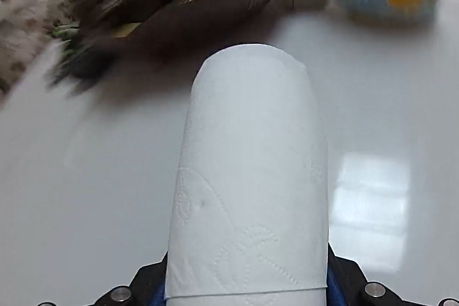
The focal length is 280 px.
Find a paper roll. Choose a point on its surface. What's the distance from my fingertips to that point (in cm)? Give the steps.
Where the fingertips would meet: pixel (252, 249), depth ≈ 12.9 cm
Paper roll: pixel (247, 263), depth ≈ 7.7 cm
Ahead = object depth - fingertip depth = 7.7 - 12.9 = -5.2 cm
Right of the fingertips ≈ -0.2 cm
Down from the fingertips ≈ -1.1 cm
Straight-line distance = sqrt(ahead^2 + right^2 + down^2) = sqrt((-5.2)^2 + (-0.2)^2 + (-1.1)^2) = 5.3 cm
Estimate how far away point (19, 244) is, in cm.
17.9
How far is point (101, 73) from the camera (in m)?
0.28
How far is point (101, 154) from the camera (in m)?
0.21
